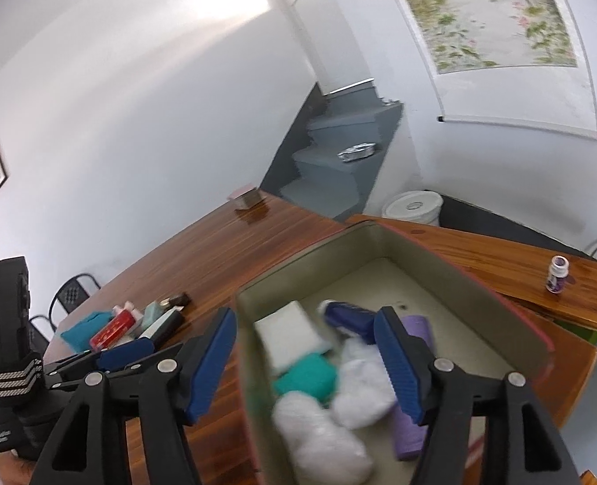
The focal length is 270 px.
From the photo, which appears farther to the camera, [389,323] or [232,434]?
[232,434]

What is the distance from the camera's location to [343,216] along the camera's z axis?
138.9 centimetres

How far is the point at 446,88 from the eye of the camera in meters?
0.900

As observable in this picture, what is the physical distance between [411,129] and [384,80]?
1.046 ft

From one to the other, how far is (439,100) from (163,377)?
52.15 inches

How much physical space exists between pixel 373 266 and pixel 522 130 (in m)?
0.922

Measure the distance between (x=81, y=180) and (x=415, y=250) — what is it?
2.241 m

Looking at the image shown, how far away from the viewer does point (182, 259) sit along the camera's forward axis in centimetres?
63.1

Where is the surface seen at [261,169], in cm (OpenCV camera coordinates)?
(-28.8, -56.5, 205.5)

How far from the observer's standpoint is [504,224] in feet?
3.203

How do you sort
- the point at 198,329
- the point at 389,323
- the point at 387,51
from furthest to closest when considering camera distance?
1. the point at 387,51
2. the point at 198,329
3. the point at 389,323

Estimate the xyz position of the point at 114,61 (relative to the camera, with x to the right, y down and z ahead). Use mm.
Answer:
(-1386, -1350, 1337)

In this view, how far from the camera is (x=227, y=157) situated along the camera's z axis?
192.8 centimetres

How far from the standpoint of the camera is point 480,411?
6.0cm

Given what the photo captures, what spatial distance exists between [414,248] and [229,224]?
544 millimetres

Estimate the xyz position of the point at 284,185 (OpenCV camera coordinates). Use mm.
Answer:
(-113, -458, 2163)

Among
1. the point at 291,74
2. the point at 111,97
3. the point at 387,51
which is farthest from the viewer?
the point at 291,74

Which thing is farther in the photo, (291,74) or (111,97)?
(291,74)

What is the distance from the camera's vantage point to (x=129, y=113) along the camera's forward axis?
153.5 cm

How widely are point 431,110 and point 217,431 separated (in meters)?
1.381

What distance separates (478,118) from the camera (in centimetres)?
83.6

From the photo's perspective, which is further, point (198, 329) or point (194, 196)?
point (194, 196)

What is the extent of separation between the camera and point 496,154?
85.6 cm
